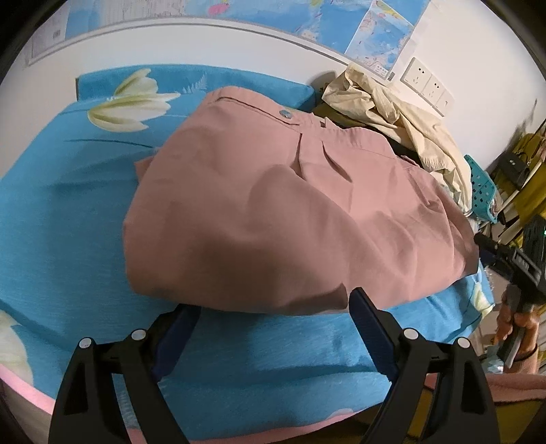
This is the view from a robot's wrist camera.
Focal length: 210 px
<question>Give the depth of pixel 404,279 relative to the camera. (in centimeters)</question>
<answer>13.7 cm.</answer>
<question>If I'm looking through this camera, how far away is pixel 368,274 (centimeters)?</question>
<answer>12.6 cm.</answer>
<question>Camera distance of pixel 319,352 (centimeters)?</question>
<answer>13.3 cm.</answer>
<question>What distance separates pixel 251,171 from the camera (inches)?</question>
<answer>5.5 in.</answer>
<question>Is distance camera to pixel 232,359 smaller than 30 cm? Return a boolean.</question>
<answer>True</answer>
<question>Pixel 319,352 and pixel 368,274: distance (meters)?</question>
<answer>0.067 m.</answer>
